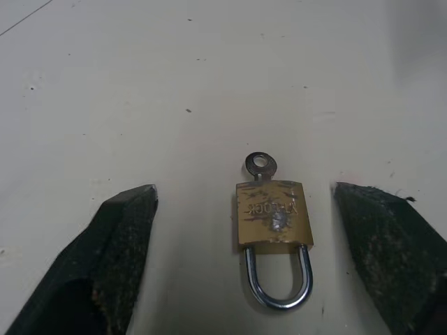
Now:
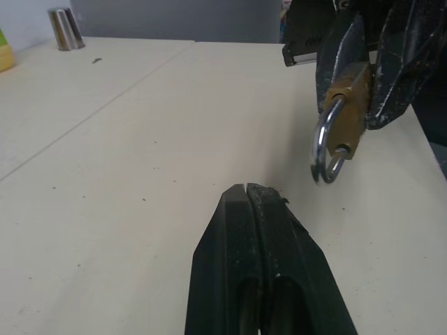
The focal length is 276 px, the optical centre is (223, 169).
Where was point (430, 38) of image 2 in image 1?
moved
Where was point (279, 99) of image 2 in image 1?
out of view
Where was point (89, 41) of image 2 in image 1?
out of view
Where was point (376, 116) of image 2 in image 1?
moved
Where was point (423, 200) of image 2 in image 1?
out of view
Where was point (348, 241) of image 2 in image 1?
out of view
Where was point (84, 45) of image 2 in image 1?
out of view
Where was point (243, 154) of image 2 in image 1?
[345, 43]
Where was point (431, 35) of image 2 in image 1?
moved
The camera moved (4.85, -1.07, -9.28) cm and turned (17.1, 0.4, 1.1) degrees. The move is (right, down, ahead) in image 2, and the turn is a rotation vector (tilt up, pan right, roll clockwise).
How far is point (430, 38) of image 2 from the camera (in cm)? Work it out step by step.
In image 1: it moved, so can't triangulate
Depth ≈ 8.8 cm
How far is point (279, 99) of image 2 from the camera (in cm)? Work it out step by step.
In image 1: out of view, so can't triangulate
Depth ≈ 35.1 cm
